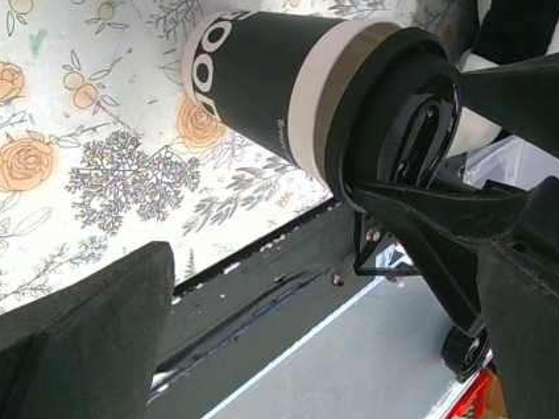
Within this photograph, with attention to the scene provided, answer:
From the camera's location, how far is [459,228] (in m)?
0.186

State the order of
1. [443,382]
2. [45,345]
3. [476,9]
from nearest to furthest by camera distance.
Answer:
[45,345], [476,9], [443,382]

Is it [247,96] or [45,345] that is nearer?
[45,345]

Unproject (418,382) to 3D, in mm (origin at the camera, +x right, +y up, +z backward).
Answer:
(200, -247, -808)

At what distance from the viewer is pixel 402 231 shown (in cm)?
23.7

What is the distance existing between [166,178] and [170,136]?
26 mm

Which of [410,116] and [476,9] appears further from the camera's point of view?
[476,9]

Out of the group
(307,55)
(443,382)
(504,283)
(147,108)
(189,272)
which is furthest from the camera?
(443,382)

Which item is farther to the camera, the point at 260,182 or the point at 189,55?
the point at 260,182

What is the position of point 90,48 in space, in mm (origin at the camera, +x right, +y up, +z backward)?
(-90, 77, -276)

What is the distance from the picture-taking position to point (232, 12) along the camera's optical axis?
0.326 metres

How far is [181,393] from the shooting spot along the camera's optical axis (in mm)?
421

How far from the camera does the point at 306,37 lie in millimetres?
257

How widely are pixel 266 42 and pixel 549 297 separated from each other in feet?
0.680

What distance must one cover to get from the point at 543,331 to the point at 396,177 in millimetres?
159

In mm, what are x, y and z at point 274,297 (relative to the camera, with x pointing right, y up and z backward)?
(-2, -70, -467)

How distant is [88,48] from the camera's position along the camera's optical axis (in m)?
0.276

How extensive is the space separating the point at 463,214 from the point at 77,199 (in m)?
0.202

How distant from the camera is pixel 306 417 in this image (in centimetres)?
58.6

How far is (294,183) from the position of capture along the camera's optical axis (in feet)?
1.420

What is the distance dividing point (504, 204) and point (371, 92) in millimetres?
85

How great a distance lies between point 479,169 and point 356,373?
0.276 metres

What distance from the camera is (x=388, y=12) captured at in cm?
43.8
